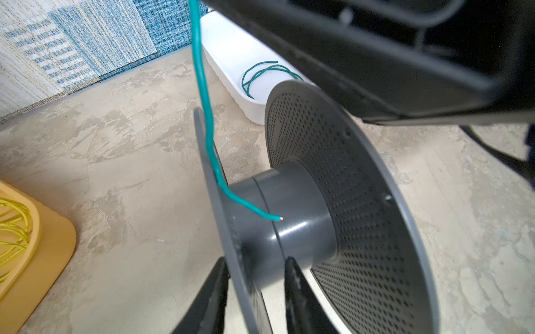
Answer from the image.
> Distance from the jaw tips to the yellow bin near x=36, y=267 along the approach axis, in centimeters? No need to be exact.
Around 7 centimeters to go.
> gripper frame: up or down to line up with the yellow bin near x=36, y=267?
Shift down.
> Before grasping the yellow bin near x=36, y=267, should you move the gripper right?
No
